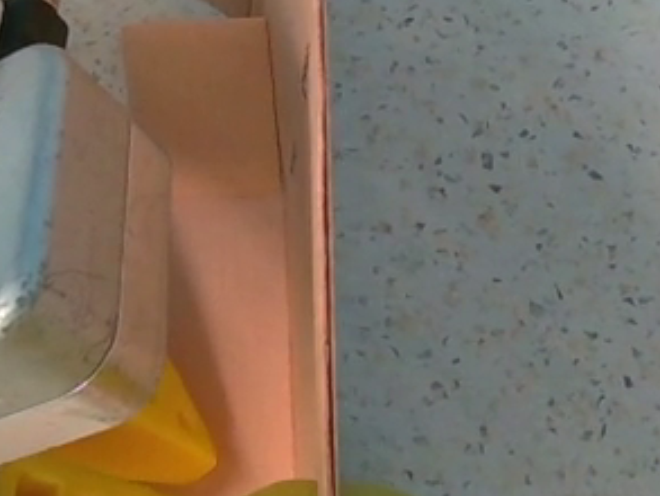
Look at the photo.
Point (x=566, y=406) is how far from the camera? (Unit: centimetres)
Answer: Looks like 21.5 cm.
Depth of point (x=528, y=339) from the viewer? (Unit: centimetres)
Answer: I'd say 21.9 cm.
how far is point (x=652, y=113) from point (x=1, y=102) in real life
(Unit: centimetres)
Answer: It comes to 18.5 cm.
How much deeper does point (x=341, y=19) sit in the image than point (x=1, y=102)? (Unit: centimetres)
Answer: 14.4 cm more distance.
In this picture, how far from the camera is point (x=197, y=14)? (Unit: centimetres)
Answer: Around 23.9 cm.
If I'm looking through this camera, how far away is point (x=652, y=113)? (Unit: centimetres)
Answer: It's 23.4 cm away.
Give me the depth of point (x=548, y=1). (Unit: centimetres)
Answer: 24.1 cm, roughly.
